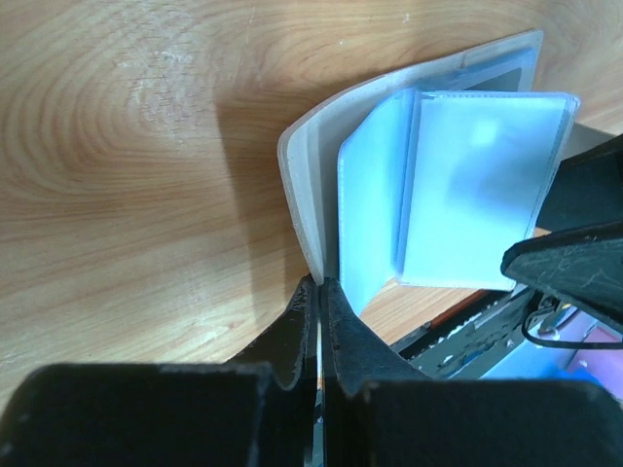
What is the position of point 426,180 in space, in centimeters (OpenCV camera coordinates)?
(4.5, -2.0, 16.1)

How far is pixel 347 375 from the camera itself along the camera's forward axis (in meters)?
0.071

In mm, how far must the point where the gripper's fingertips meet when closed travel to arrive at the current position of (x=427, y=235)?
55

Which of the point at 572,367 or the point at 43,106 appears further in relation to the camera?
the point at 572,367

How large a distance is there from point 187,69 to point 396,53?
3.00 inches

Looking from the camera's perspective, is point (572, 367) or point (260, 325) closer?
point (260, 325)

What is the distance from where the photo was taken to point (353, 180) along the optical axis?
0.134 metres

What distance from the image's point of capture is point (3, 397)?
0.405 feet

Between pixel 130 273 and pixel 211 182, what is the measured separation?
1.46 inches

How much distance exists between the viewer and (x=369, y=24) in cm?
13.5

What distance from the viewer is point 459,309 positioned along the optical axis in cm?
32.4

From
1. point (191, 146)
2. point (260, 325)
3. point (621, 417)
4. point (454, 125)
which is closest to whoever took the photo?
point (621, 417)

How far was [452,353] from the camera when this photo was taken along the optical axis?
34.3cm

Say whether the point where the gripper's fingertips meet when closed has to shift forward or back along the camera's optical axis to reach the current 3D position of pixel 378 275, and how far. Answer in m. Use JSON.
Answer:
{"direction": "forward", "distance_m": 0.028}

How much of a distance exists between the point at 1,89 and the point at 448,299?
0.259m

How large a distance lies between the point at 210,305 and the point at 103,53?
0.089m

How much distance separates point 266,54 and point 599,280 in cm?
12.9

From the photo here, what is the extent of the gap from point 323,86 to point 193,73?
0.143 ft

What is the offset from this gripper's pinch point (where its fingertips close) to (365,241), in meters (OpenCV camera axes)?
(0.017, -0.016, 0.006)

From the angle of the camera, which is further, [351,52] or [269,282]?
[269,282]

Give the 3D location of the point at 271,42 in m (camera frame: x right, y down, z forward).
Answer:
(-0.011, -0.054, 0.118)

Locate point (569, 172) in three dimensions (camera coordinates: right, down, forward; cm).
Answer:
(10.1, -2.4, 16.0)

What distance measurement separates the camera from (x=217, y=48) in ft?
0.363

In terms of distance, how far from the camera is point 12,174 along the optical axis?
0.098 metres

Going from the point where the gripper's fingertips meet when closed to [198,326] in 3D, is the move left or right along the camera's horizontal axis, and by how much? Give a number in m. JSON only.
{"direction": "left", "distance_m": 0.045}

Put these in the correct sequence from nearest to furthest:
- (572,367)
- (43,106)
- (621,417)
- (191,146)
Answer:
(621,417)
(43,106)
(191,146)
(572,367)

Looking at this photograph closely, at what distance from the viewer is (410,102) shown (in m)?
0.152
